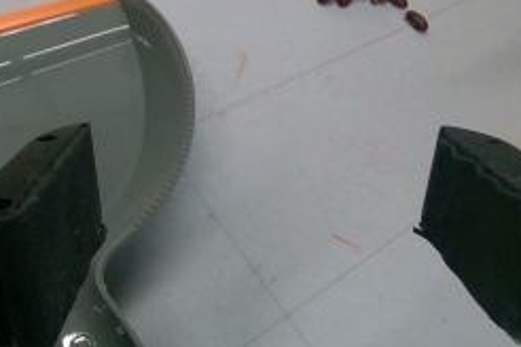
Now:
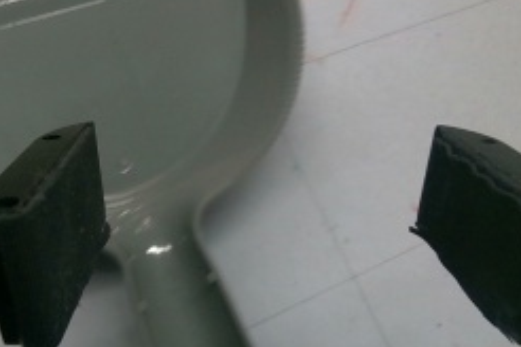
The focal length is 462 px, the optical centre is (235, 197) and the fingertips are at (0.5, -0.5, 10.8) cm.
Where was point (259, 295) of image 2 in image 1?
out of view
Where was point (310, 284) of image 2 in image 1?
[242, 331]
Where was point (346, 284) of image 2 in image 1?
[280, 324]
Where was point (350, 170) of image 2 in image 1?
[266, 210]
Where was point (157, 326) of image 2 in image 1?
out of view
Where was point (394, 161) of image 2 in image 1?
[308, 195]
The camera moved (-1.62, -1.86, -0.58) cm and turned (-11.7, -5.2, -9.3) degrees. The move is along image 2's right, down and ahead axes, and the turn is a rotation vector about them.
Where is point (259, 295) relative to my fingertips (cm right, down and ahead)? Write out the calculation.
In image 1: out of view, so can't triangulate
Depth ~ 17.3 cm
Right of the camera = (x - centre x) * depth / focal length = (259 - 235) * 17.3 / 462 = 0.9 cm
Down from the camera = (y - centre y) * depth / focal length = (295 - 197) * 17.3 / 462 = 3.7 cm
From the fingertips = (right, down, depth) - fingertips = (0.9, 3.7, 17.3) - (0.5, -0.5, 10.8) = (0.4, 4.2, 6.5) cm
Between the fingers? no
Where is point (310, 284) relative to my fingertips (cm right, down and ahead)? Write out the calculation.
In image 1: (242, 331)
Lens distortion: small
Without the rotation = (242, 331) rotated by (11.7, 5.2, 9.3) degrees = (269, 237)
Parallax in y = 237 - 284 = -47 px
Pixels from centre = 237 - 197 = 40 px
Depth = (focal length * move down - pixels from centre * move ahead) / parallax = (462 * (-1.86) - 40 * (-0.58)) / (-47) = (-859.32 - (-23.2)) / (-47) = -836.12 / (-47) = 17.8 cm
Right of the camera = (x - centre x) * depth / focal length = (310 - 235) * 17.8 / 462 = 2.9 cm
Down from the camera = (y - centre y) * depth / focal length = (284 - 197) * 17.8 / 462 = 3.4 cm
From the fingertips = (right, down, depth) - fingertips = (2.9, 3.4, 17.8) - (0.5, -0.5, 10.8) = (2.4, 3.9, 7.0) cm
Between the fingers? no
